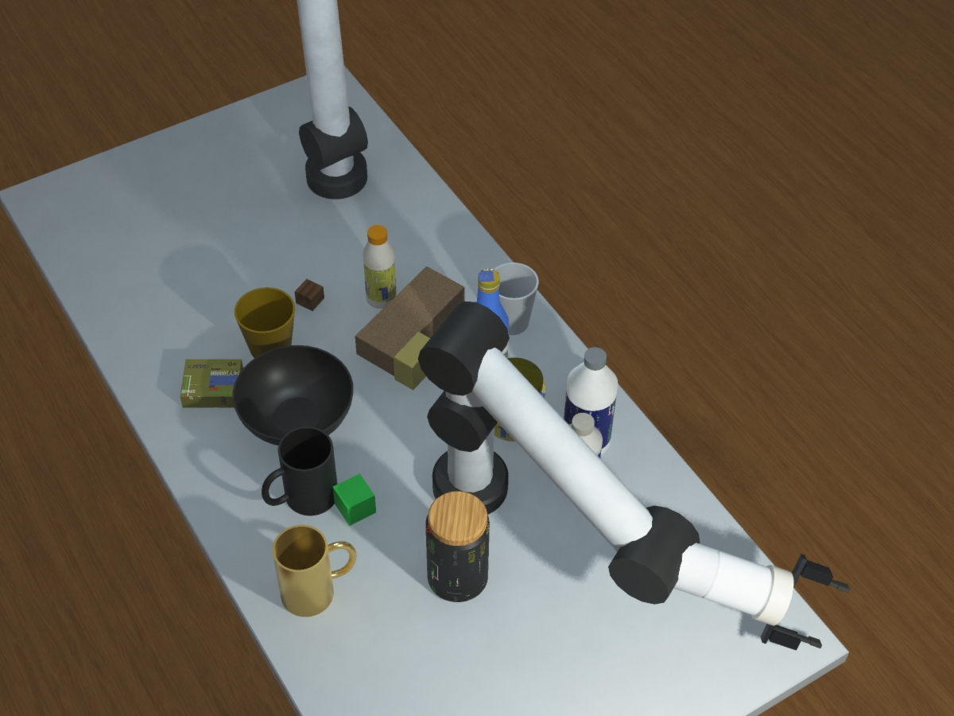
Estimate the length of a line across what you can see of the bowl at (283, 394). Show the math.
Actual size ≈ 17.3 cm
Edge pixels: (234, 405), (352, 381)
Apparent size = √((352 - 234)² + (405 - 381)²) = 120 px
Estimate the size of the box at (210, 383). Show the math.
Actual size ≈ 7.5 cm
Edge pixels: (182, 383), (234, 383)
Apparent size = 234 - 182 = 52 px
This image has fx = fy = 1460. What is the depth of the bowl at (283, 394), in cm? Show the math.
Depth = focal length · actual size / apparent size = 1460 · 17.3 / 120 = 210.5 cm
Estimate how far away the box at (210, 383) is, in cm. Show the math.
Depth = focal length · actual size / apparent size = 1460 · 7.5 / 52 = 210.6 cm
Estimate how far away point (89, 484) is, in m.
2.934
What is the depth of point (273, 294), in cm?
218.3
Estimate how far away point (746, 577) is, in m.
1.761
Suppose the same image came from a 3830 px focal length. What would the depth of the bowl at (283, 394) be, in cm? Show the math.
Depth = focal length · actual size / apparent size = 3830 · 17.3 / 120 = 552.2 cm
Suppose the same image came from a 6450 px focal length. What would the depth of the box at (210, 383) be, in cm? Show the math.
Depth = focal length · actual size / apparent size = 6450 · 7.5 / 52 = 930.3 cm
